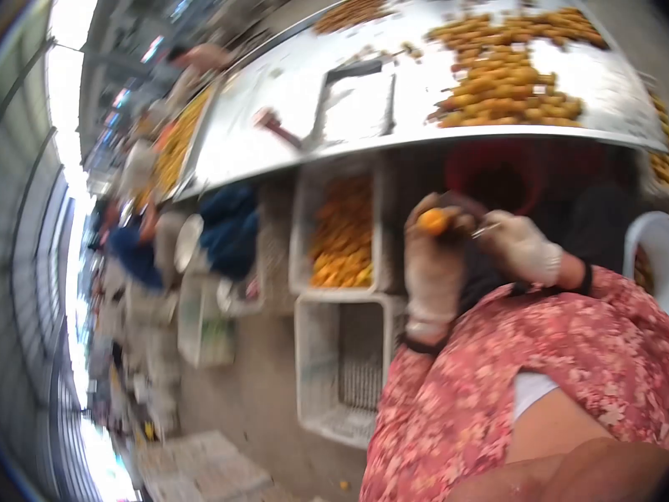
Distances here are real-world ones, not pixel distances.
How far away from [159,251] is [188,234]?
46.1 centimetres

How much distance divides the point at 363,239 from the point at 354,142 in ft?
1.090

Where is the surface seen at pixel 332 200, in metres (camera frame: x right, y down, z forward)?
(-0.007, -0.210, 1.060)

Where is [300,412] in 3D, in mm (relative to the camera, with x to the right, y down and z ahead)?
(-130, 594, 806)

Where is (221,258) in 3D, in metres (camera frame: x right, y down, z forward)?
(-0.485, 0.030, 1.024)

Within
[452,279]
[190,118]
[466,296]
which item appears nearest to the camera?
[452,279]

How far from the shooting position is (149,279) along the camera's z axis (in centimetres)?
179.2

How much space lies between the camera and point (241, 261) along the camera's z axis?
100.9 centimetres

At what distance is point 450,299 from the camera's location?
0.312 metres

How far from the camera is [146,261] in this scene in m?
1.584

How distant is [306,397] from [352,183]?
33.48 inches

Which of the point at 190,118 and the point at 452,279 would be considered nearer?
the point at 452,279

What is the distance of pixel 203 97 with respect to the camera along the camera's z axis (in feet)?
4.949

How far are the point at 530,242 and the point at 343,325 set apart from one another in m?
0.867

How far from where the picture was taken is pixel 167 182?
1.493 m

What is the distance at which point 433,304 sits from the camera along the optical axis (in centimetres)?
31.5

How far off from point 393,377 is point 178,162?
180.4 centimetres

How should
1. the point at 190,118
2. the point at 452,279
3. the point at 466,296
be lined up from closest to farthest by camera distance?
the point at 452,279
the point at 466,296
the point at 190,118

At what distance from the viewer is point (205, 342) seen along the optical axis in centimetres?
132.7

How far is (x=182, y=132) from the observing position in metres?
1.522

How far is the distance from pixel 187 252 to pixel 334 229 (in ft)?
3.048

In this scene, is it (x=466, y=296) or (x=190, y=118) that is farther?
(x=190, y=118)
